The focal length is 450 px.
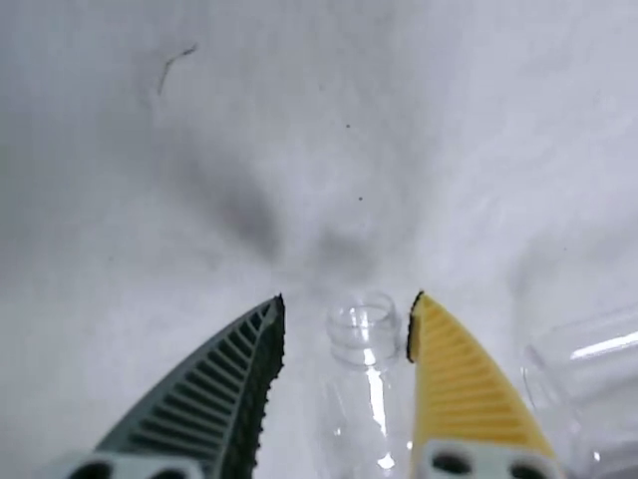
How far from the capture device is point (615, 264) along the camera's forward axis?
145 mm

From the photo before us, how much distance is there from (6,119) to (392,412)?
0.145 metres

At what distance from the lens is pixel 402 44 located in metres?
0.118

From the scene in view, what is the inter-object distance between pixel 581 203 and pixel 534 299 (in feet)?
0.110

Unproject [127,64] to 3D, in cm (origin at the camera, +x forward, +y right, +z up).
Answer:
(11.4, -4.9, 4.4)

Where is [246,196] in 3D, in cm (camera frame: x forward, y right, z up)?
(12.8, -2.1, 1.3)

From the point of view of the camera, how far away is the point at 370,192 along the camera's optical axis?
0.130 meters

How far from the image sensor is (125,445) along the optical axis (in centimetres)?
7.9

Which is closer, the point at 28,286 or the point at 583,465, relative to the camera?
the point at 28,286

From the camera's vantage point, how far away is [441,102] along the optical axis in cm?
12.4

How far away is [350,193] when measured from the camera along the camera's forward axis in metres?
0.130

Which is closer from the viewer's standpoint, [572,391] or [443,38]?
[443,38]

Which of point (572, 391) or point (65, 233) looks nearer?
point (65, 233)

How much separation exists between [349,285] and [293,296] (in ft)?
0.058

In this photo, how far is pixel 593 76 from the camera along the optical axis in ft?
0.410

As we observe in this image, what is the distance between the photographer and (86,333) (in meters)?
0.138

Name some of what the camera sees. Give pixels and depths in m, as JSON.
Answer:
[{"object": "worktop", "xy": [150, 200], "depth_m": 0.126}, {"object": "uncapped bottle", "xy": [365, 338], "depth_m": 0.146}]

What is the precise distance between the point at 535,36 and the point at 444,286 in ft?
0.245
